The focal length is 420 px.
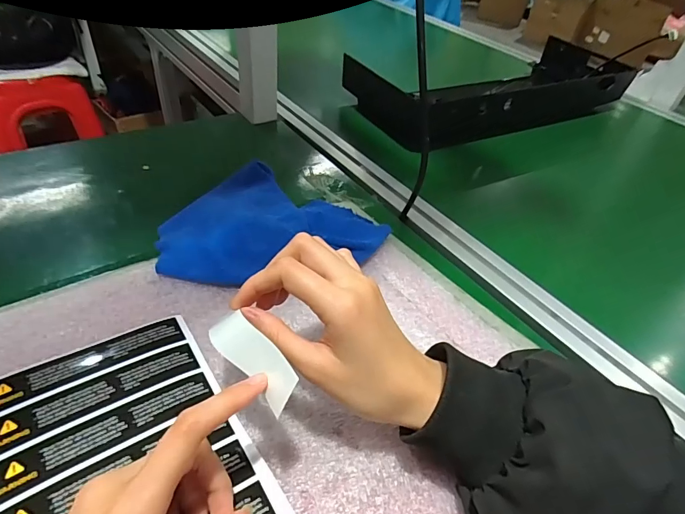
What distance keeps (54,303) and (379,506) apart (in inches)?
10.63

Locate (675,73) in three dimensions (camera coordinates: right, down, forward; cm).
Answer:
(59.8, -33.0, 75.9)

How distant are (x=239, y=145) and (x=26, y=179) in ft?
0.814

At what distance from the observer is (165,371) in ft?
0.937

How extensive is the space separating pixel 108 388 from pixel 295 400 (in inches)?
4.71

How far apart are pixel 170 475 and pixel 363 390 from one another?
0.098m

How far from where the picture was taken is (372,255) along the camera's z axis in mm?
389

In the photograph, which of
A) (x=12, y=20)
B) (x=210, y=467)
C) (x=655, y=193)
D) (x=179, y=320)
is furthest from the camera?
(x=12, y=20)

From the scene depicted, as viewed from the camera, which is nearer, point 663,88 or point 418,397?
point 418,397

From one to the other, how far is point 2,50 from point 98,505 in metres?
1.420

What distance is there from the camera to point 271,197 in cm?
42.4

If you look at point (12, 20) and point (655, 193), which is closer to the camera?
point (655, 193)

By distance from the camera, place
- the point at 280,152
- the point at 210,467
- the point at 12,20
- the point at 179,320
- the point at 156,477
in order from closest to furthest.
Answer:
the point at 156,477, the point at 210,467, the point at 179,320, the point at 280,152, the point at 12,20

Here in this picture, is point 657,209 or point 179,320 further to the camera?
point 657,209

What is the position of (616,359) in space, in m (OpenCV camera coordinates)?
(0.231, 0.086, 0.354)

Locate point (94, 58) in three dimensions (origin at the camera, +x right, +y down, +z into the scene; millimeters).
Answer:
(-922, -739, 1569)

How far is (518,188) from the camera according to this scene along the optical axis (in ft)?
3.220

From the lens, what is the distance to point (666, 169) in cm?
74.6

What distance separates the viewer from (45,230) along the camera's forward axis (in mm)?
404

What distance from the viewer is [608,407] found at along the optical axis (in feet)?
0.732

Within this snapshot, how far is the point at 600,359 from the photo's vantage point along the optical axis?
354 millimetres

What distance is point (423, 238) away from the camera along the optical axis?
44.9 centimetres

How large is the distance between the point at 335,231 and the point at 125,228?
0.714 ft
